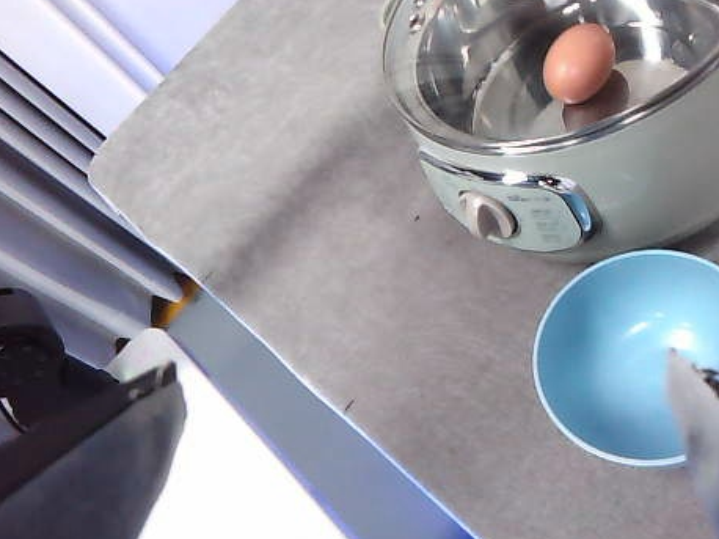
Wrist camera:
Q1. Side offset from my fingertips to the brown egg located at (580, 58)?
A1. The sideways correction needed to align the end effector with the brown egg located at (580, 58) is 9.6cm to the right.

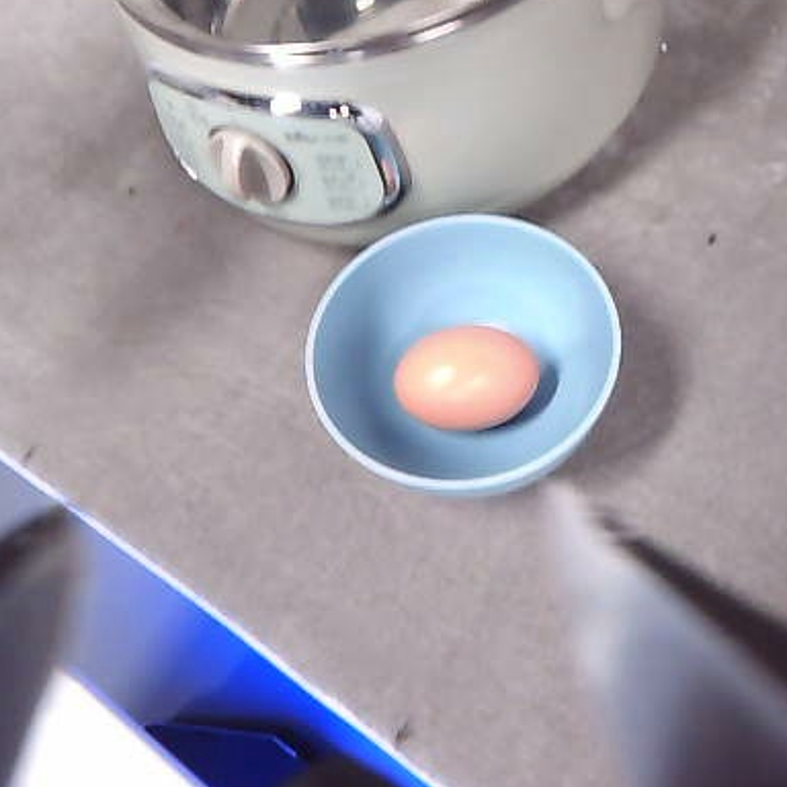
Q2. Side offset from my fingertips to the egg?
A2. The sideways correction needed to align the end effector with the egg is 5.6cm to the right.

